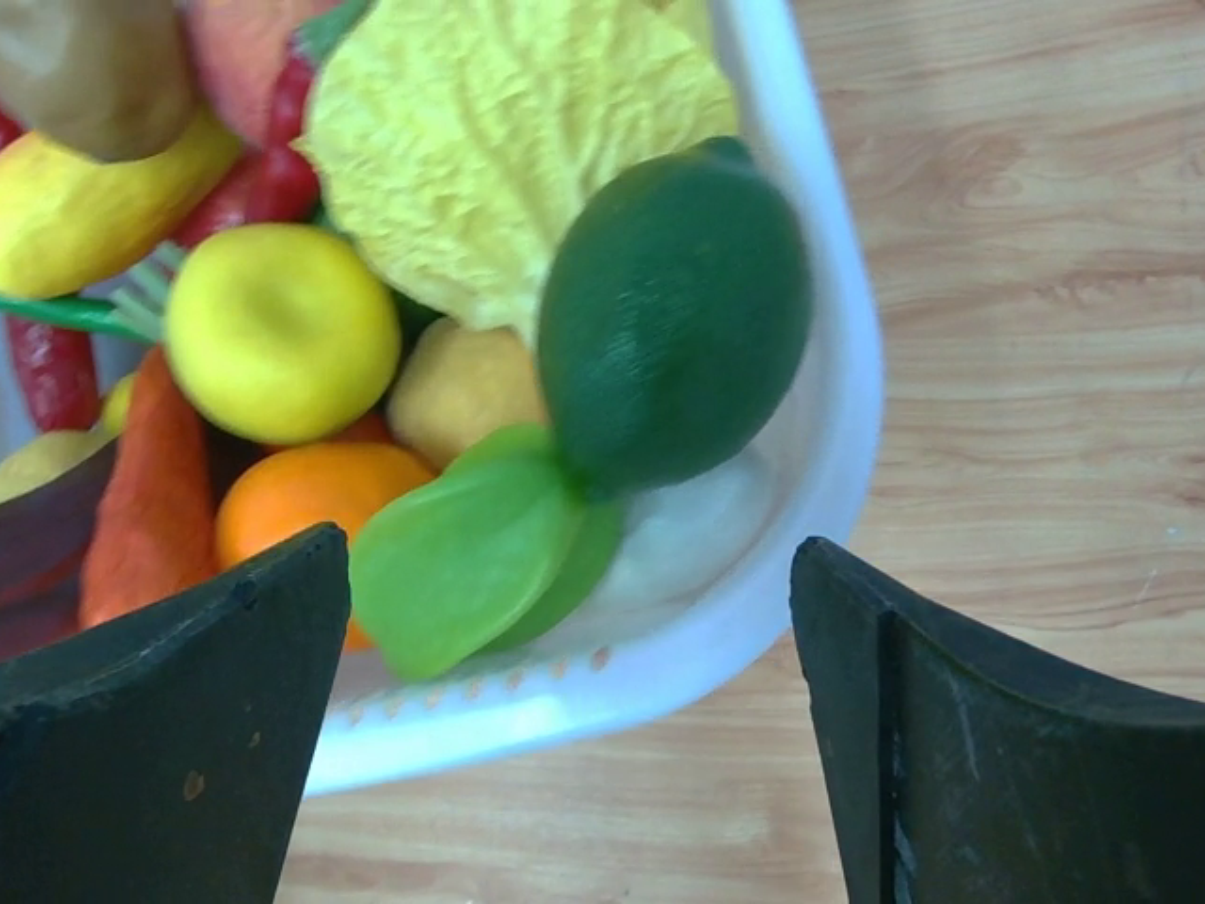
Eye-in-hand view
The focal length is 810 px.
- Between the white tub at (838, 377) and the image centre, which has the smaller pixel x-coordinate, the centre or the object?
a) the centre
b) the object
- a) the centre
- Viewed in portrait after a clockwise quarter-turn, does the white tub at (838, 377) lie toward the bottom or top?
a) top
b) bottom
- b) bottom
